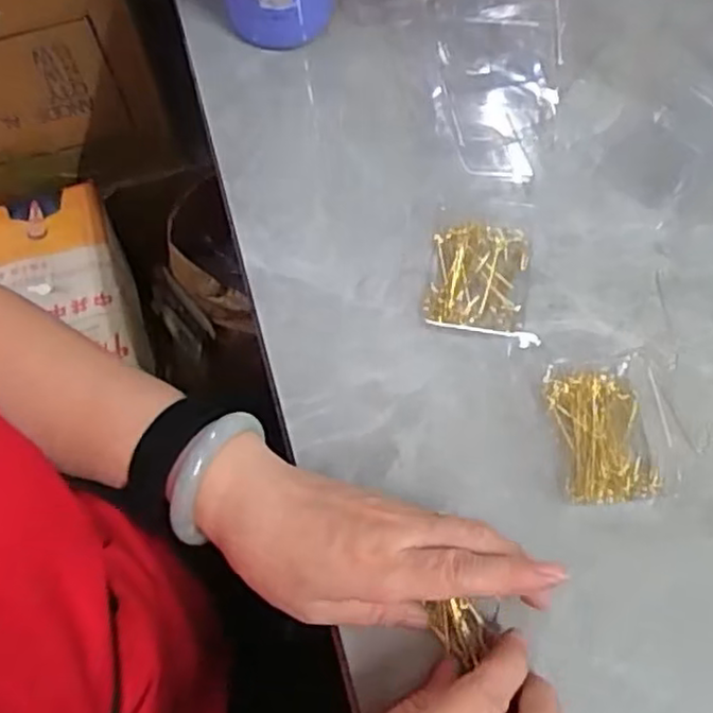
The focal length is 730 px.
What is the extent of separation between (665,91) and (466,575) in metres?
0.359

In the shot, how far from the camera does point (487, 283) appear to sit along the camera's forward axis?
16.63 inches

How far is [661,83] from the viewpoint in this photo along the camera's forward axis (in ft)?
1.606

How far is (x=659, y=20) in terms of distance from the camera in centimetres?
51.5

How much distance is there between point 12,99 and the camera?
0.730 metres

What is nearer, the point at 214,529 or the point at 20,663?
the point at 20,663

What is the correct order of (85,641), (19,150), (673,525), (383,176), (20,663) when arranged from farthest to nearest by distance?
1. (19,150)
2. (383,176)
3. (673,525)
4. (85,641)
5. (20,663)

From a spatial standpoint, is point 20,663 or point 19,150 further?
point 19,150

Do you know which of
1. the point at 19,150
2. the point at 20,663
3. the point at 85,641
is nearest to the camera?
the point at 20,663

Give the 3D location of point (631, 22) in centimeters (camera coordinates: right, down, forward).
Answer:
(19.4, -23.5, 51.4)

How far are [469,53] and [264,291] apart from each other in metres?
0.215

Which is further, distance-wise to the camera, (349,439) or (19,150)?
(19,150)

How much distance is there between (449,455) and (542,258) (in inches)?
5.38

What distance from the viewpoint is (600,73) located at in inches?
19.55

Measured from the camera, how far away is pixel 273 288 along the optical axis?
43.6cm

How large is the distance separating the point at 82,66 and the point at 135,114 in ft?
0.317

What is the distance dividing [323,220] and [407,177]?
60 mm

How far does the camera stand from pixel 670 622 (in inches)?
14.25

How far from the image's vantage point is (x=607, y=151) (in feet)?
1.526

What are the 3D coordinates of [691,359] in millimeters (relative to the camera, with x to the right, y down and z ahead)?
(189, 1, 411)

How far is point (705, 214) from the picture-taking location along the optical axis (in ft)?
1.468

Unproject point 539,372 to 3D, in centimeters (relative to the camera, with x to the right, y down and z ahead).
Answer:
(10.1, 0.9, 40.2)
